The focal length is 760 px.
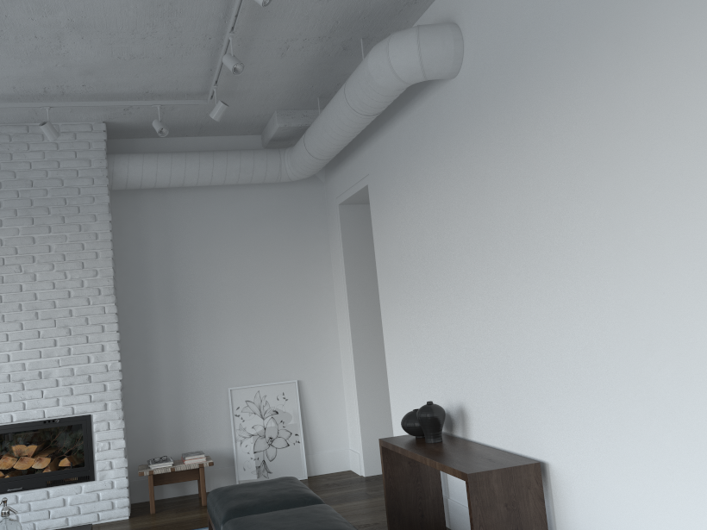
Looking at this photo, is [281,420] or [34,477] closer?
[34,477]

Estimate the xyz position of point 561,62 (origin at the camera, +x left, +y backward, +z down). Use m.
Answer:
(-0.90, -3.30, -0.88)

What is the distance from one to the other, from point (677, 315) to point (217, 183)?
186 inches

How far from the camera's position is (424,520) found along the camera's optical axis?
4.86 m

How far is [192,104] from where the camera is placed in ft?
19.2

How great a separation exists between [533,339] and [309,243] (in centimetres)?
384

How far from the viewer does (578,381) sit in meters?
3.38

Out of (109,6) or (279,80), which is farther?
(279,80)

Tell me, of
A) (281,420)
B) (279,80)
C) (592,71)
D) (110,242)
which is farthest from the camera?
(281,420)

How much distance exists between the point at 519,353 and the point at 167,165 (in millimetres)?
3826

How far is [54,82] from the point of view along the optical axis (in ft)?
17.3

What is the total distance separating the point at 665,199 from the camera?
2.74 meters

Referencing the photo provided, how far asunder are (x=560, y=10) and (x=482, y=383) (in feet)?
6.77

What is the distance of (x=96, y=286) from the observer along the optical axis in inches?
243

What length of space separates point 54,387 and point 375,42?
3626 mm

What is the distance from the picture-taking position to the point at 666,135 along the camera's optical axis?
2701 millimetres

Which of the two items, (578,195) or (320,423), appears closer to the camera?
(578,195)

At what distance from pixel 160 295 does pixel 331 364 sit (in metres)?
1.70

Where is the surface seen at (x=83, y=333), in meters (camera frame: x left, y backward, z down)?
(2.16, -6.11, 0.54)

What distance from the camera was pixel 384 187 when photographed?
18.7 ft

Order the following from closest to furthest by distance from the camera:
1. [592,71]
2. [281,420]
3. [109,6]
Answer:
[592,71]
[109,6]
[281,420]

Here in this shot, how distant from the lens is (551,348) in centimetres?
358

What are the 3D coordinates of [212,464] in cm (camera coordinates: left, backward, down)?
(116, -633, 164)
